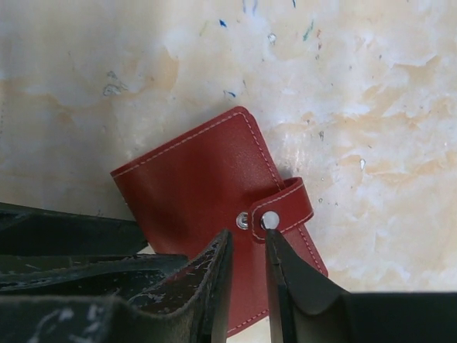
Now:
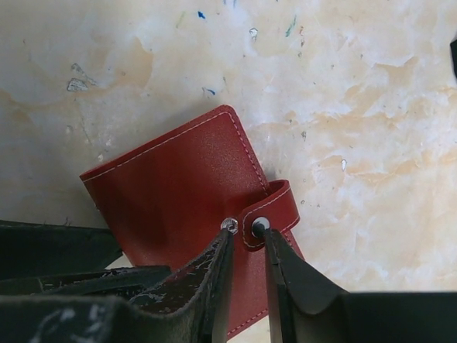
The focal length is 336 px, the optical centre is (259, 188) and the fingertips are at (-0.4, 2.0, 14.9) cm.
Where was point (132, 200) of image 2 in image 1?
[156, 193]
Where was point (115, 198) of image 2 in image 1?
[139, 193]
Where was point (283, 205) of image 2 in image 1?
[295, 200]
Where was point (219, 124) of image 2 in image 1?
[234, 124]
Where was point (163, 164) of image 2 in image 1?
[182, 162]
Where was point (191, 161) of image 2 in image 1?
[210, 158]
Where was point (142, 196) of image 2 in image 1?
[165, 189]
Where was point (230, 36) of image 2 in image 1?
[249, 41]
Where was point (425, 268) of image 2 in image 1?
[451, 272]
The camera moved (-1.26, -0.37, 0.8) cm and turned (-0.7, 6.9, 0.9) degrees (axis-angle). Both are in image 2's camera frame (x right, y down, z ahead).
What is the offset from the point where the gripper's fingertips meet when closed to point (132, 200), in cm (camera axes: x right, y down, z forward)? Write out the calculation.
In image 1: (156, 193)
Lens distortion: small
Corrected for the turn = (156, 193) rotated by (0.7, -6.9, -0.9) degrees = (110, 191)
Parallax in x = 110 − 132 = -22 px
Pixels from centre = 110 − 259 = -149 px
Depth = (focal length × move right − pixels from centre × move ahead) / parallax = (336 × (-1.26) − (-149) × 0.8) / (-22) = (-423.36 − (-119.2)) / (-22) = -304.16 / (-22) = 13.8 cm
Right of the camera = (x − centre x) × depth / focal length = (132 − 259) × 13.8 / 336 = -5.2 cm
Down from the camera = (y − centre y) × depth / focal length = (200 − 188) × 13.8 / 336 = 0.5 cm
Offset = (right, down, depth) − fingertips = (-5.2, 0.5, 13.8) − (-0.4, 2.0, 14.9) = (-4.8, -1.5, -1.1) cm
Between the fingers? maybe
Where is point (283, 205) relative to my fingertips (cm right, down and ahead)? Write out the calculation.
In image 1: (295, 200)
Lens distortion: small
Corrected for the turn = (295, 200) rotated by (0.7, -6.9, -0.9) degrees = (255, 196)
Parallax in x = 255 − 283 = -28 px
Pixels from centre = 255 − 259 = -4 px
Depth = (focal length × move right − pixels from centre × move ahead) / parallax = (336 × (-1.26) − (-4) × 0.8) / (-28) = (-423.36 − (-3.2)) / (-28) = -420.16 / (-28) = 15.0 cm
Right of the camera = (x − centre x) × depth / focal length = (283 − 259) × 15.0 / 336 = 1.1 cm
Down from the camera = (y − centre y) × depth / focal length = (205 − 188) × 15.0 / 336 = 0.8 cm
Offset = (right, down, depth) − fingertips = (1.1, 0.8, 15.0) − (-0.4, 2.0, 14.9) = (1.5, -1.2, 0.1) cm
Between the fingers? maybe
